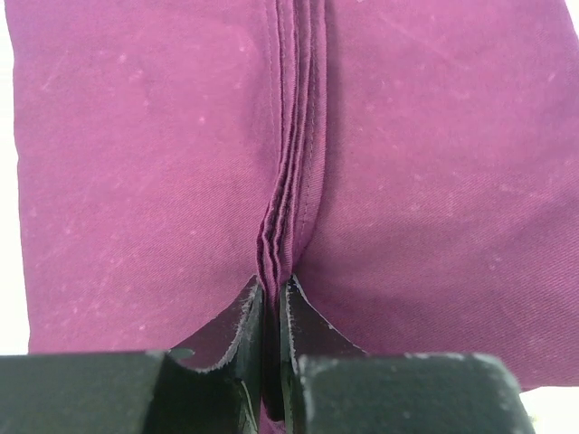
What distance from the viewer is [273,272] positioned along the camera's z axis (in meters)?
0.131

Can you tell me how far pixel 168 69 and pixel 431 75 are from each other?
109 millimetres

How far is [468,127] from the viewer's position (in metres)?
0.125

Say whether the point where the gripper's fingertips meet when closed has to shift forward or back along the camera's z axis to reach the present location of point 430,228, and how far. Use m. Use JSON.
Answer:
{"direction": "back", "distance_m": 0.023}

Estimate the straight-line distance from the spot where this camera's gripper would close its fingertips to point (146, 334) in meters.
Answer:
0.061

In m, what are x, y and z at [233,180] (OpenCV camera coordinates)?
(-0.024, -0.016, 0.139)

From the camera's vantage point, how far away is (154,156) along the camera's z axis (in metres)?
0.151

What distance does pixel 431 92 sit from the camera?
0.131 meters

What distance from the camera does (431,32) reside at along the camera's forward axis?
0.435 ft

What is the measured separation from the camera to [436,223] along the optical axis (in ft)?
0.409

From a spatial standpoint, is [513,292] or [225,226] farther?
[225,226]

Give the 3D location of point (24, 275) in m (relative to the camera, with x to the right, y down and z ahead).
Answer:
(-0.130, 0.027, 0.167)

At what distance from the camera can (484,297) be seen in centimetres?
11.9

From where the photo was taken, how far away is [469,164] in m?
0.123

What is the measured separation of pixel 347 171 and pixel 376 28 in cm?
5.9

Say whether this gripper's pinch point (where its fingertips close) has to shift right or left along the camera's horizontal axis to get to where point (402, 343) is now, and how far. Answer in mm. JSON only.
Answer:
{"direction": "right", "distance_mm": 47}

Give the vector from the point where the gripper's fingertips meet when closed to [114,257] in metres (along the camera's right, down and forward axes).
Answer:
(-0.071, -0.008, 0.006)

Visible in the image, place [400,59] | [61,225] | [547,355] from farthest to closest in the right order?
[61,225] > [400,59] > [547,355]

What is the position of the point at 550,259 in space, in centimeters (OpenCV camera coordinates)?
(8.4, 1.3, 11.4)

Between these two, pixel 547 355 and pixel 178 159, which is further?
pixel 178 159

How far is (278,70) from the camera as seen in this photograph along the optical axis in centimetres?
13.6

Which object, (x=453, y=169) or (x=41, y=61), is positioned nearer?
(x=453, y=169)

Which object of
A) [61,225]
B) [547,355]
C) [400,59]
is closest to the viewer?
[547,355]

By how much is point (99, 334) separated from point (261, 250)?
87 millimetres

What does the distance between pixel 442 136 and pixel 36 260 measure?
0.188 m

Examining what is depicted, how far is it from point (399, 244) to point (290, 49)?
0.086m

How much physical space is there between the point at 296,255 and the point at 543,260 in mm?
84
